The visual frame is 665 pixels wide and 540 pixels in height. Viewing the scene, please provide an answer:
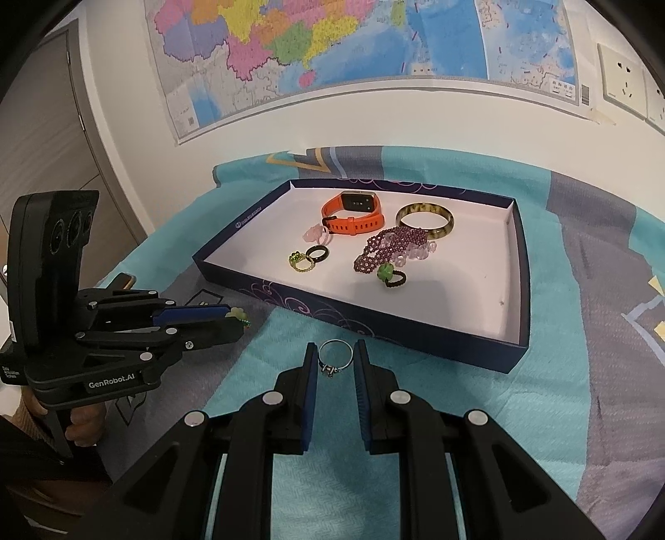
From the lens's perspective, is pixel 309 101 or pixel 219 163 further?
pixel 219 163

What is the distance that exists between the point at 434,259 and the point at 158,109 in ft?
2.835

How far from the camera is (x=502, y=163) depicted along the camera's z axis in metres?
0.258

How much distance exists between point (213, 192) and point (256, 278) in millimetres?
426

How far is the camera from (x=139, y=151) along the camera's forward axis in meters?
0.710

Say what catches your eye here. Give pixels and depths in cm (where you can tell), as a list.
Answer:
- navy tray (437, 334): 13.2 cm
- silver ring (334, 357)
- orange watch (353, 216)

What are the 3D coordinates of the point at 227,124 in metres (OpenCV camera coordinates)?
(-0.241, -0.366, 0.452)

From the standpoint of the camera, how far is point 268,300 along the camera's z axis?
0.207 meters

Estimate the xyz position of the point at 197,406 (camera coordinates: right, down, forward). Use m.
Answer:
(-0.100, 0.087, 0.152)

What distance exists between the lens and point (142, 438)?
0.431 ft

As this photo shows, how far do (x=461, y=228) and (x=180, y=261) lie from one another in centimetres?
35.1

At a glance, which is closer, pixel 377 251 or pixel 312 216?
pixel 377 251

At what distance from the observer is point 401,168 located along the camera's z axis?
1.108 ft

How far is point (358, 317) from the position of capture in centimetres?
15.9

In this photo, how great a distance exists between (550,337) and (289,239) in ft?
0.869

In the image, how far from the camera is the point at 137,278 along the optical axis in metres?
0.306

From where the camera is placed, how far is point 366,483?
0.103m

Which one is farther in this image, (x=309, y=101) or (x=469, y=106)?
(x=309, y=101)
